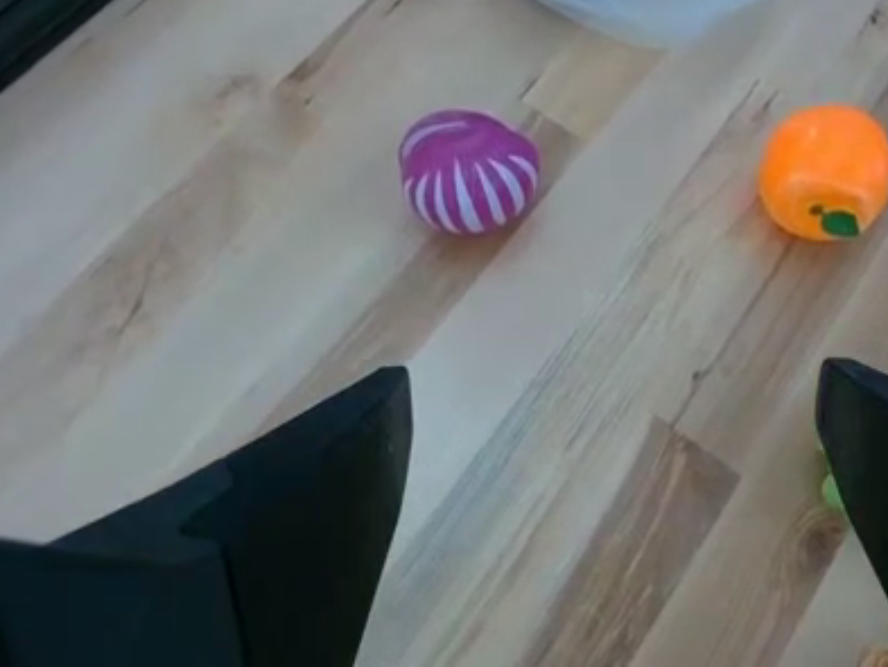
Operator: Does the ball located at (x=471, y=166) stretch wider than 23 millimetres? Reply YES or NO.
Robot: YES
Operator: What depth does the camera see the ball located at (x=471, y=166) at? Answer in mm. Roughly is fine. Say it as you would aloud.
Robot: two hundred seventy-three millimetres
